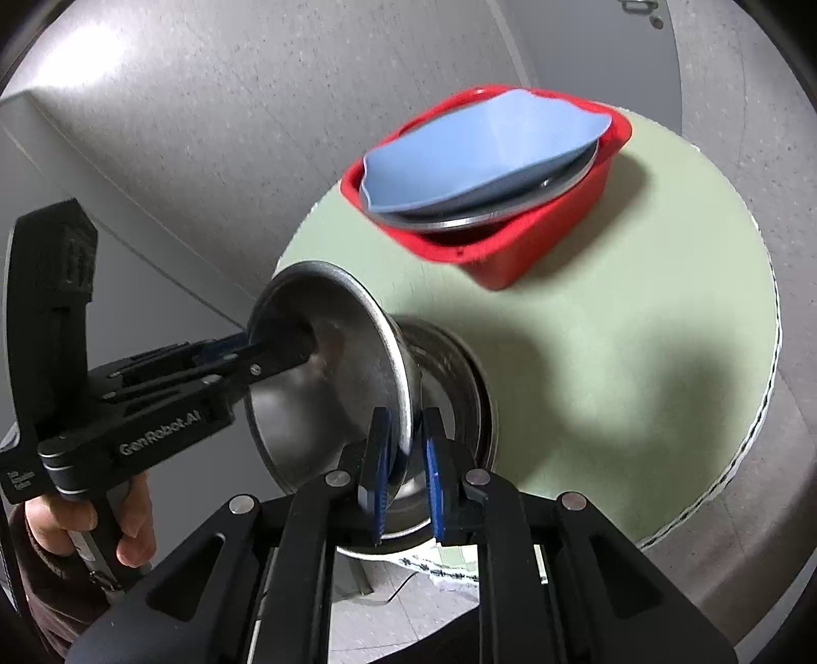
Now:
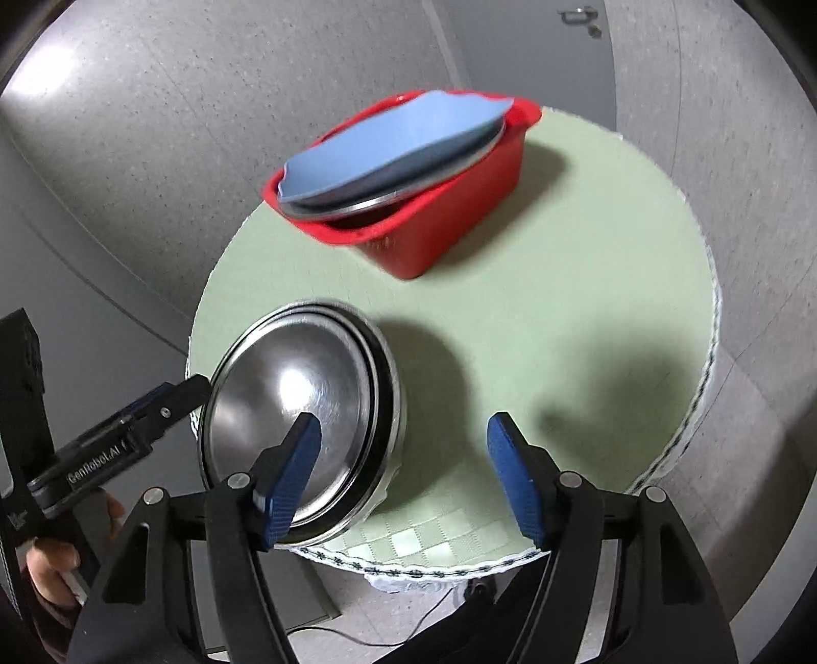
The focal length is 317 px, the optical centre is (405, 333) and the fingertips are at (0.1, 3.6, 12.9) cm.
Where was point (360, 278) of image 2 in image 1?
[445, 284]
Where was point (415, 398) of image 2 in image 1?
[505, 412]
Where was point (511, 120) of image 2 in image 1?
[604, 139]
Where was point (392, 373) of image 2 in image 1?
[487, 387]
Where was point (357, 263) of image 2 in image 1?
[443, 268]
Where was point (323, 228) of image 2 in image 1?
[417, 240]
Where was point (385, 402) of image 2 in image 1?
[486, 416]
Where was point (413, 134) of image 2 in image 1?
[501, 141]
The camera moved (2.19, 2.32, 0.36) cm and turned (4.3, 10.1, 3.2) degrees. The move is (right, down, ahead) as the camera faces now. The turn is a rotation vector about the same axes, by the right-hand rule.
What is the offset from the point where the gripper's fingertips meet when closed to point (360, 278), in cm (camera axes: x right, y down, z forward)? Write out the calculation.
Same point in image 1: (445, 284)
Lens distortion: small
Without the rotation = (445, 284) rotated by (-4.3, -10.1, -3.2) degrees = (387, 308)
Parallax in y = 308 − 278 = 30 px
Pixels from centre = 308 − 333 = -25 px
Depth = (focal length × move down − pixels from centre × move ahead) ÷ parallax = (317 × 2.32 − (-25) × 0.36) ÷ 30 = (735.44 − (-9)) ÷ 30 = 744.44 ÷ 30 = 24.8 cm
Right of the camera = (x − centre x) × depth ÷ focal length = (360 − 405) × 24.8 ÷ 317 = -3.5 cm
Down from the camera = (y − centre y) × depth ÷ focal length = (278 − 333) × 24.8 ÷ 317 = -4.3 cm
From the fingertips = (right, down, depth) − fingertips = (-3.5, -4.3, 24.8) − (0.1, 3.6, 12.9) = (-3.6, -7.9, 11.9) cm
Between the fingers? no
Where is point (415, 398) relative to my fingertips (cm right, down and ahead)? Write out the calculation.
Same point in image 1: (505, 412)
Lens distortion: small
Without the rotation = (505, 412) rotated by (-4.3, -10.1, -3.2) degrees = (452, 430)
Parallax in x = 452 − 415 = 37 px
Pixels from centre = 452 − 405 = 47 px
Depth = (focal length × move right − pixels from centre × move ahead) ÷ parallax = (317 × 2.19 − 47 × 0.36) ÷ 37 = (694.23 − 16.92) ÷ 37 = 677.31 ÷ 37 = 18.3 cm
Right of the camera = (x − centre x) × depth ÷ focal length = (415 − 405) × 18.3 ÷ 317 = 0.6 cm
Down from the camera = (y − centre y) × depth ÷ focal length = (398 − 333) × 18.3 ÷ 317 = 3.8 cm
From the fingertips = (right, down, depth) − fingertips = (0.6, 3.8, 18.3) − (0.1, 3.6, 12.9) = (0.5, 0.2, 5.4) cm
Between the fingers? no
